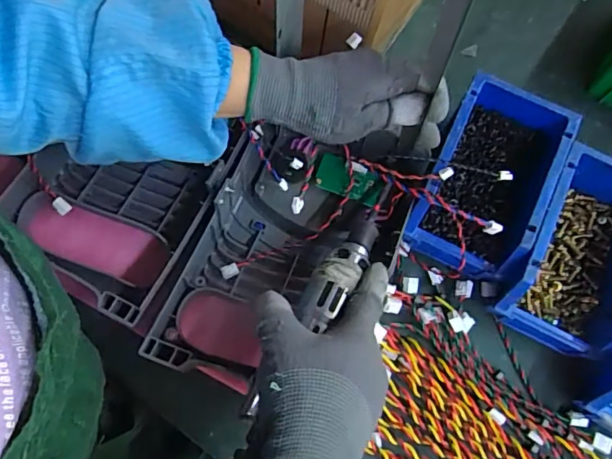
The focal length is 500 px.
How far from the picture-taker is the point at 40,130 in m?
0.320

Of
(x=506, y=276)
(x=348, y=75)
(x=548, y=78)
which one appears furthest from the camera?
(x=548, y=78)

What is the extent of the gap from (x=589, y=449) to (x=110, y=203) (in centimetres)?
46.9

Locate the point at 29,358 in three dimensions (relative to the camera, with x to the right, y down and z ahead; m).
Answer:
(-0.128, 0.060, 0.230)

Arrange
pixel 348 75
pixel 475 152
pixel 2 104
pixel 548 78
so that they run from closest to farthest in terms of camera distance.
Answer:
pixel 2 104
pixel 348 75
pixel 475 152
pixel 548 78

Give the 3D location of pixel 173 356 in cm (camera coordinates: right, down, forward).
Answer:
(-9.6, 9.2, 36.0)

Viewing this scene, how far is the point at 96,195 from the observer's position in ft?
1.508

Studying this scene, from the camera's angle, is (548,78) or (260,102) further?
(548,78)

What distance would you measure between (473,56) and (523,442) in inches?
15.33

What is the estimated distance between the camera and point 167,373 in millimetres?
423

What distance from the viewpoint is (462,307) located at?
17.85 inches

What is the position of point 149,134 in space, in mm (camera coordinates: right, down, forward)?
(-105, -64, 334)

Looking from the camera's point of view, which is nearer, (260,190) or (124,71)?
(124,71)

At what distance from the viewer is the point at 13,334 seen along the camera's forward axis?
0.232 meters

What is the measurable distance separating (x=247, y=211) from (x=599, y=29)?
17.38 inches

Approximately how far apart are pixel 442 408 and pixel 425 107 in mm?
255

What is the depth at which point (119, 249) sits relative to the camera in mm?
457

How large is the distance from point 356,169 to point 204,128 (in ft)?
0.549

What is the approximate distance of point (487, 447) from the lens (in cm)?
42.3

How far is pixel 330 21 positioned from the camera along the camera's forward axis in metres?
0.432

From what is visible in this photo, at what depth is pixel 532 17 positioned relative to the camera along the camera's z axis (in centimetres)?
55.7

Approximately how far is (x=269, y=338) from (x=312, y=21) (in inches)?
11.37

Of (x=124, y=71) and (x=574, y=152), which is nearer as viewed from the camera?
(x=124, y=71)
